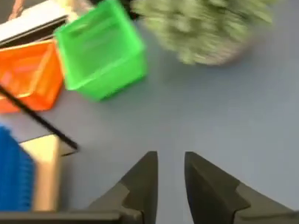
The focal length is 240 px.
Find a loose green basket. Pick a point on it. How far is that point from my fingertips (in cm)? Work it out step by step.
Where the fingertips would meet: at (171, 161), depth ≈ 11.0 cm
Loose green basket: at (102, 52), depth ≈ 41.1 cm
Ahead = object depth − fingertip depth = 41.1 − 11.0 = 30.1 cm
Right of the fingertips ≈ -9.2 cm
Down from the fingertips ≈ -13.5 cm
Distance = √(ahead² + right² + down²) = √(30.1² + (-9.2)² + (-13.5)²) = 34.2 cm
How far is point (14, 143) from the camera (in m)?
0.261
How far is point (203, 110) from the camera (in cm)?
29.3
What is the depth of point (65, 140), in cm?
30.7
